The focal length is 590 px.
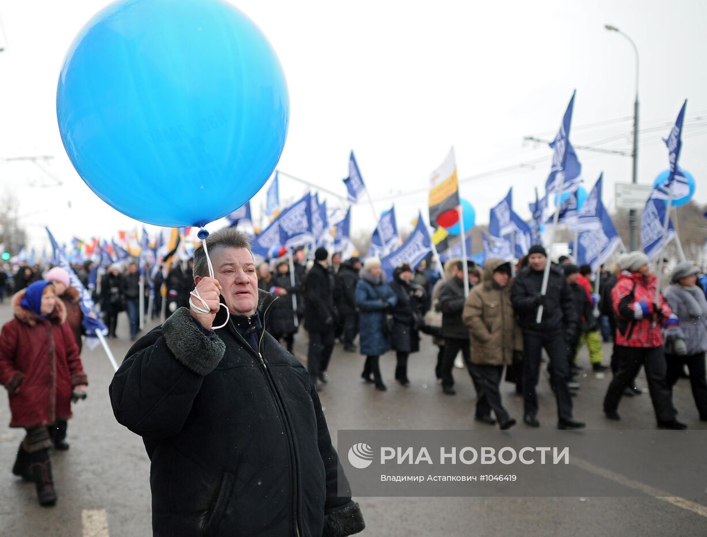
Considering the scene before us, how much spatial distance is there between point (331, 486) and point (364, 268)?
6.77 metres

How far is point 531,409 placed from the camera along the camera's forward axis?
6538mm

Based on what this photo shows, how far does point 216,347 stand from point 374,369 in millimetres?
6892

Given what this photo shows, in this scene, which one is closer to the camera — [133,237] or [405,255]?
[405,255]

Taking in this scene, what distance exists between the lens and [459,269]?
848 centimetres

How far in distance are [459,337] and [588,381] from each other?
2426 mm

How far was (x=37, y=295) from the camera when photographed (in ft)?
16.0

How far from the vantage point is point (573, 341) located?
30.5ft

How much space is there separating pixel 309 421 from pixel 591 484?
11.7 ft

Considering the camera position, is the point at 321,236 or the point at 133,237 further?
the point at 133,237

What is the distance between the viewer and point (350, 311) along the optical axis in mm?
11397

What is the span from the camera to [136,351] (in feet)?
6.68

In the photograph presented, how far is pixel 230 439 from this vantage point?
1.99 meters

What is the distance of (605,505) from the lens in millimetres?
4428

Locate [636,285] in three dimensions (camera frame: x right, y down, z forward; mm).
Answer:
(3291, 204, 6772)

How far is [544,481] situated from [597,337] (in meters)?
5.64

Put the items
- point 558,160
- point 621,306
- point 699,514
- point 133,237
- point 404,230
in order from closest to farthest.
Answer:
point 699,514, point 621,306, point 558,160, point 133,237, point 404,230

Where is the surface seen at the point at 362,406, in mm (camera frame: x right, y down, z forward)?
(121, 1761, 7470)

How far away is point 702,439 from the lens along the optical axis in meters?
6.01

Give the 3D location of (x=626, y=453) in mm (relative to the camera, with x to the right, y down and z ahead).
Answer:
(2644, 1790, 5630)

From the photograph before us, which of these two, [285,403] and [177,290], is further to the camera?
[177,290]

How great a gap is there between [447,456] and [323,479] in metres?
3.57

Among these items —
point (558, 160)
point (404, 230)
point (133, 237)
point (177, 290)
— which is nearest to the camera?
point (558, 160)
